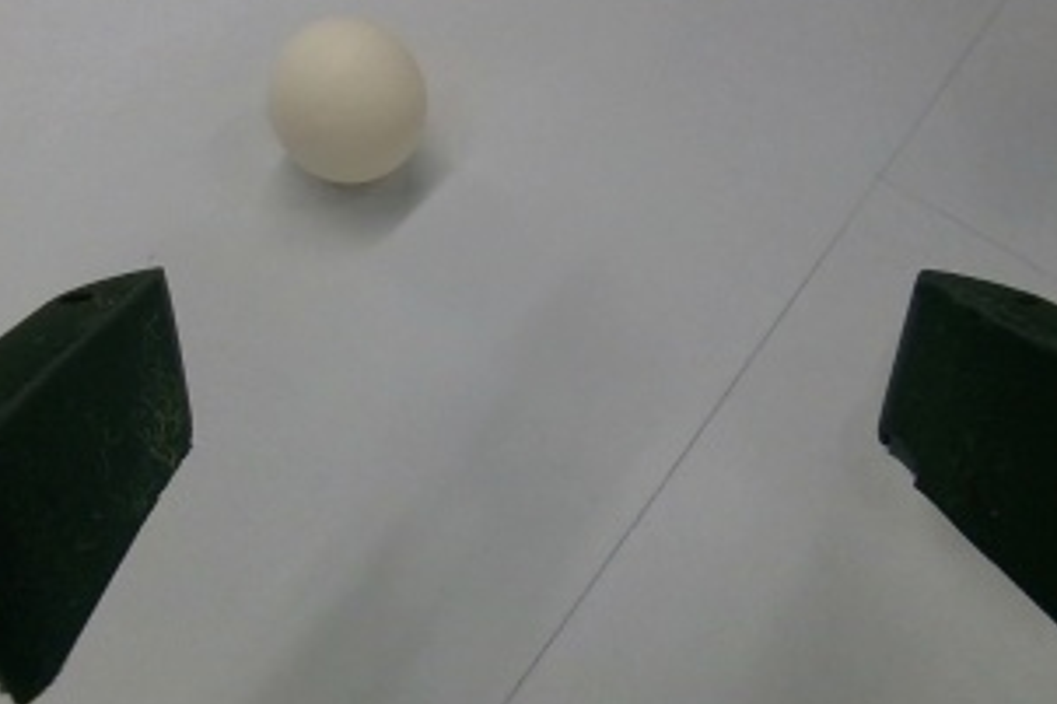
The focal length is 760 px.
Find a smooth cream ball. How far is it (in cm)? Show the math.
Position in the image: (348, 78)
Opposite edges: (348, 19), (348, 183)
Size in pixels = 183 - 19 = 164 px
Actual size ≈ 3.8 cm
Depth = focal length × actual size / size in pixels = 760 × 3.8 / 164 = 17.6 cm
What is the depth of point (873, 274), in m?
0.201
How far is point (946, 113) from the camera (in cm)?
23.2
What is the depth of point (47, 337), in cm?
7.5
